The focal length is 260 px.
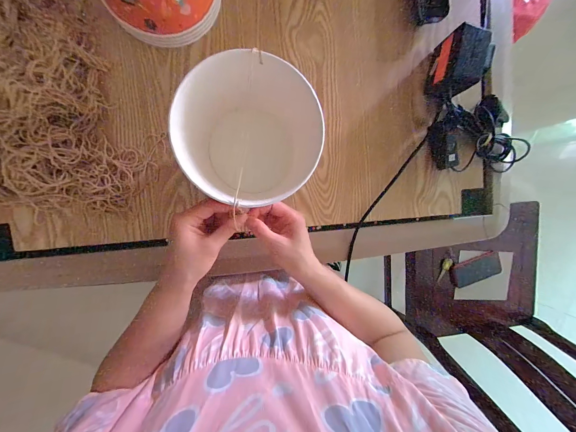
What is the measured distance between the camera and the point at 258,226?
12.48 inches

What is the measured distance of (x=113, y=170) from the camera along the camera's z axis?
1.231 ft

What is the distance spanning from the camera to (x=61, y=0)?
1.163 ft

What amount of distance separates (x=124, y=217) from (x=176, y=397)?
260 mm

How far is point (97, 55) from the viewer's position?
361 mm

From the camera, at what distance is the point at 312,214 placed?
429 millimetres

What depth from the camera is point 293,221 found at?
329mm

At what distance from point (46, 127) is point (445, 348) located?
1060 millimetres

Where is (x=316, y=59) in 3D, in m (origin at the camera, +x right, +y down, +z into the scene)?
(0.046, -0.251, 0.415)

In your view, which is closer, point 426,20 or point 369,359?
point 369,359

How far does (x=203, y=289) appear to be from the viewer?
429 mm

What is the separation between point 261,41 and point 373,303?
1.451 feet

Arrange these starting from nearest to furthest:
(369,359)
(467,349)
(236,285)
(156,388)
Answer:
1. (156,388)
2. (369,359)
3. (236,285)
4. (467,349)

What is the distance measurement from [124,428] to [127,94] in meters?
0.409

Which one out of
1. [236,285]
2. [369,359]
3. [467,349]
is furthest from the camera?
[467,349]

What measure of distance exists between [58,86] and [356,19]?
1.460ft

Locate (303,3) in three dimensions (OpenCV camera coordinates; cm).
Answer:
(2.5, -33.5, 40.7)

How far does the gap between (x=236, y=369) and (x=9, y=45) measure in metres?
0.478

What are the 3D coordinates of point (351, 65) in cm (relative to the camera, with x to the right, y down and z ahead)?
(10.4, -24.7, 42.4)

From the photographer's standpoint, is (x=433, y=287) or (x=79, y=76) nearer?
(x=79, y=76)

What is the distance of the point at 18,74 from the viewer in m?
0.316

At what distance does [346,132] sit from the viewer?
1.406ft

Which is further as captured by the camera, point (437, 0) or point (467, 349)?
point (467, 349)
